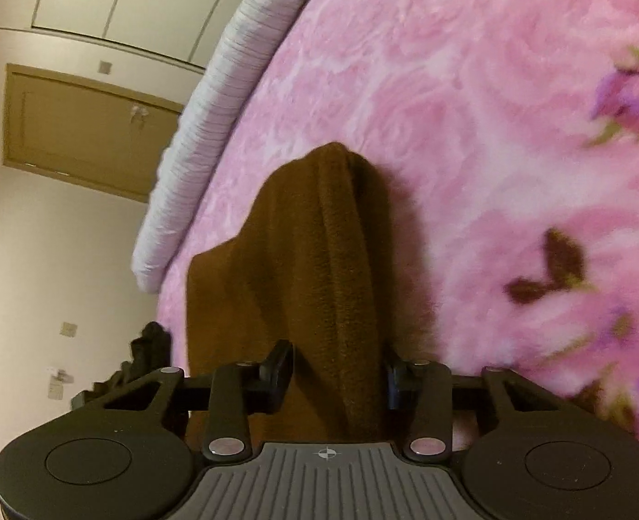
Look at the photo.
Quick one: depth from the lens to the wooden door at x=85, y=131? 1793 mm
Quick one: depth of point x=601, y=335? 70 mm
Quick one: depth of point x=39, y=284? 1507 mm
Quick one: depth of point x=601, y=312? 71 mm
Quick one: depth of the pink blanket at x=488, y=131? 126 mm
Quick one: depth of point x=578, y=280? 80 mm
